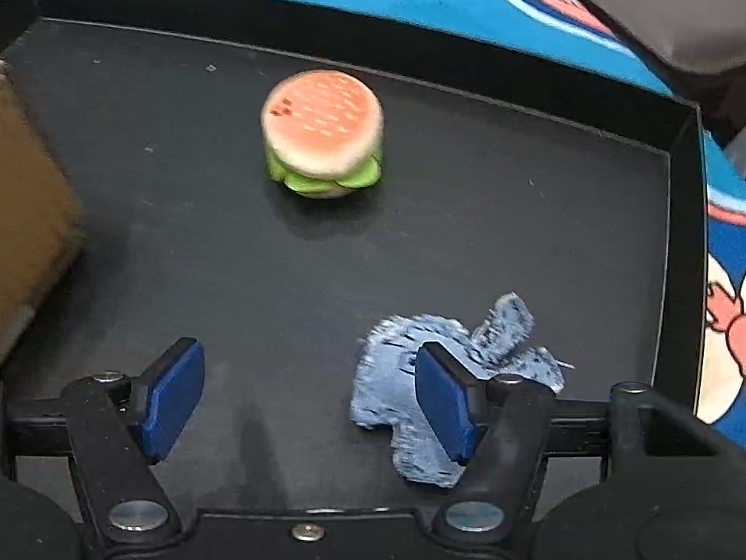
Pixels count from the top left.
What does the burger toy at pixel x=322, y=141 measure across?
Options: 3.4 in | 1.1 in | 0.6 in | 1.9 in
1.9 in
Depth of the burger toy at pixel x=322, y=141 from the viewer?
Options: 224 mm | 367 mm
224 mm
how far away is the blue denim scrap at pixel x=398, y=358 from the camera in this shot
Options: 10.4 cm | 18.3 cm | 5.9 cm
18.3 cm
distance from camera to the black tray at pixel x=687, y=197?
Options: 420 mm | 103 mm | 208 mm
208 mm
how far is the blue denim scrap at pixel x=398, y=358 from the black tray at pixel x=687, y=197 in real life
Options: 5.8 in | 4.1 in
5.8 in
